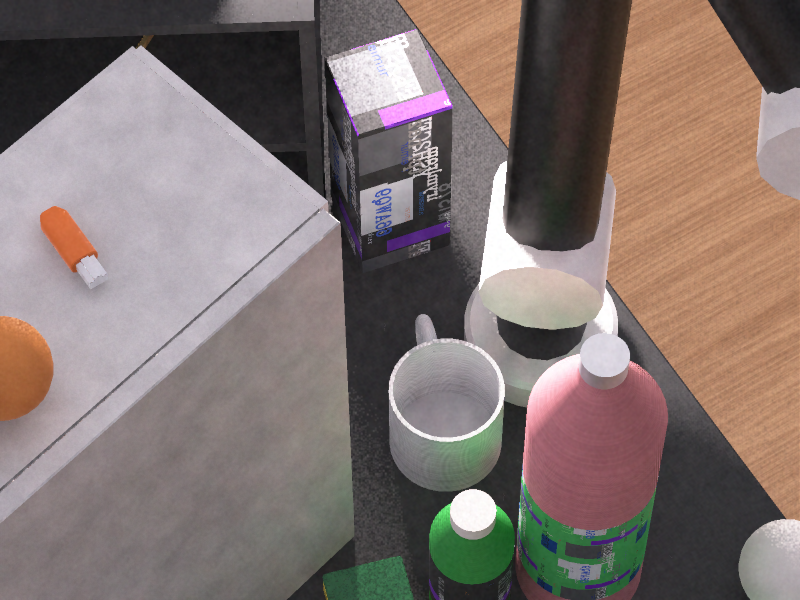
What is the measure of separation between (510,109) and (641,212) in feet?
0.599

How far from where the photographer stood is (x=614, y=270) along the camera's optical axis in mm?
2822

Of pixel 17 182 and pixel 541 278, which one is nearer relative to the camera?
pixel 17 182

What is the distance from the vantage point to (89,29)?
179.7 cm

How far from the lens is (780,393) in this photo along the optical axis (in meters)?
2.752

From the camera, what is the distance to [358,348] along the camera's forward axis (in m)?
2.025

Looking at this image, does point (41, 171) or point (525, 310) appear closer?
point (41, 171)

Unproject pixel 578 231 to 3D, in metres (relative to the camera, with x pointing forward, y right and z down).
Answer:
(1.832, 0.117, -0.045)

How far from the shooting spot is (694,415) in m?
1.997

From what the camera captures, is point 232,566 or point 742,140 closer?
point 232,566

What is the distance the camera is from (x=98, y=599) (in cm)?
166.1

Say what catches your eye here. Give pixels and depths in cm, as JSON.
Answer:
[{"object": "mug", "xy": [445, 412], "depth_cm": 199.5}, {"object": "bottle", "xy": [471, 550], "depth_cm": 182.3}]

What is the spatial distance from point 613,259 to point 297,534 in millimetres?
1031

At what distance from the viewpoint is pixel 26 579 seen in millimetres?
1560

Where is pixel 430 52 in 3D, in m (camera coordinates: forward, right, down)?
(2.152, 0.024, -0.191)

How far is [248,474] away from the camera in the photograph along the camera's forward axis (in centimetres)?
171.8

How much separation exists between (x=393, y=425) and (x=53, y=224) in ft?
1.432

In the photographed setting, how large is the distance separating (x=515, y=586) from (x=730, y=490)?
0.558ft
